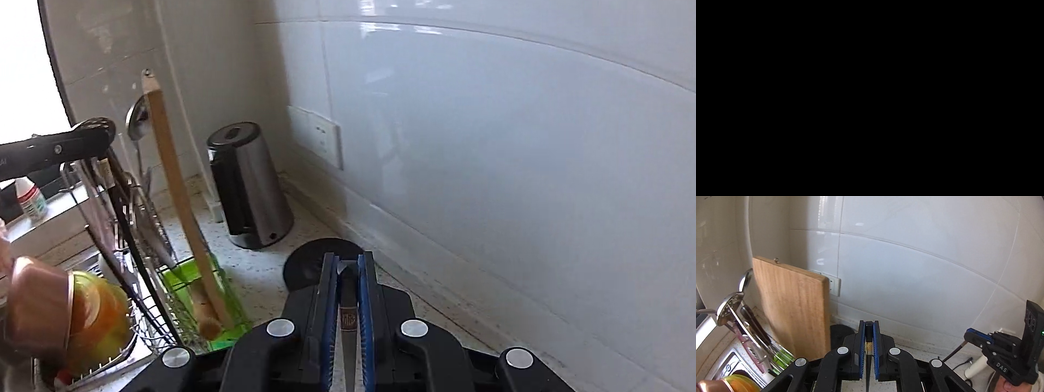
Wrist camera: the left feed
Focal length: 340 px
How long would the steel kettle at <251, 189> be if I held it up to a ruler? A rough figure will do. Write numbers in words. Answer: Twenty-seven centimetres.
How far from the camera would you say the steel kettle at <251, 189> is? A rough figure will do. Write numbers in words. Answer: Sixty-four centimetres.
